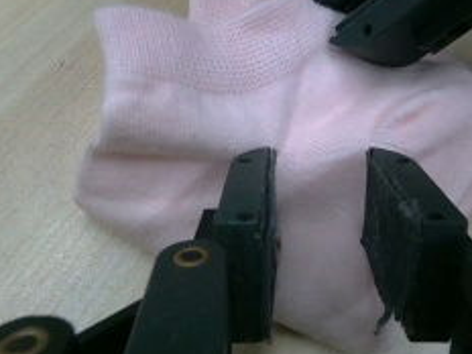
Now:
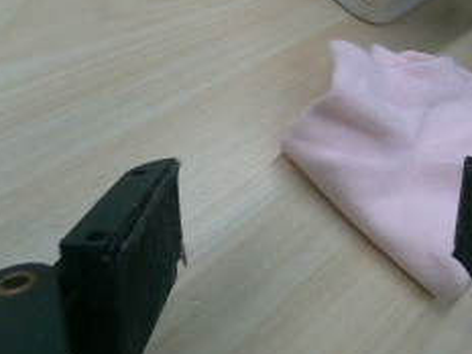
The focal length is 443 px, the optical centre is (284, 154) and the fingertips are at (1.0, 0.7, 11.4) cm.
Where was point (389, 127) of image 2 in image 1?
[225, 145]
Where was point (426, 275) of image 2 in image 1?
[329, 329]
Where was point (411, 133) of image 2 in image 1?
[272, 130]
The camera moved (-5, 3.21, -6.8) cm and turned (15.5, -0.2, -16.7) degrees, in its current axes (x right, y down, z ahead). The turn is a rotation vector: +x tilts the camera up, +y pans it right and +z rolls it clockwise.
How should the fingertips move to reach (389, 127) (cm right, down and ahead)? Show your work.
In image 1: (225, 145)
Lens distortion: small
With the camera's turn undone = (225, 145) rotated by (-15.5, 0.2, 16.7) degrees = (213, 248)
Disparity in x = 213 - 389 = -176 px
Pixels from centre = 213 - 284 = -71 px
Depth = (focal length * move right - pixels from centre * move ahead) / disparity = (443 * (-5) - (-71) * (-6.8)) / (-176) = (-2215 - 482.8) / (-176) = -2697.8 / (-176) = 15.3 cm
Right of the camera = (x - centre x) * depth / focal length = (389 - 284) * 15.3 / 443 = 3.6 cm
Down from the camera = (y - centre y) * depth / focal length = (127 - 154) * 15.3 / 443 = -0.9 cm
From the fingertips = (right, down, depth) - fingertips = (3.6, -0.9, 15.3) - (1.0, 0.7, 11.4) = (2.6, -1.6, 3.9) cm
Between the fingers? no
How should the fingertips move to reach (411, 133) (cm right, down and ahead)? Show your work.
In image 1: (272, 130)
Lens distortion: small
With the camera's turn undone = (272, 130) rotated by (-15.5, 0.2, 16.7) degrees = (263, 247)
Disparity in x = 263 - 411 = -148 px
Pixels from centre = 263 - 284 = -21 px
Depth = (focal length * move right - pixels from centre * move ahead) / disparity = (443 * (-5) - (-21) * (-6.8)) / (-148) = (-2215 - 142.8) / (-148) = -2357.8 / (-148) = 15.9 cm
Right of the camera = (x - centre x) * depth / focal length = (411 - 284) * 15.9 / 443 = 4.6 cm
Down from the camera = (y - centre y) * depth / focal length = (133 - 154) * 15.9 / 443 = -0.8 cm
From the fingertips = (right, down, depth) - fingertips = (4.6, -0.8, 15.9) - (1.0, 0.7, 11.4) = (3.6, -1.5, 4.5) cm
Between the fingers? no
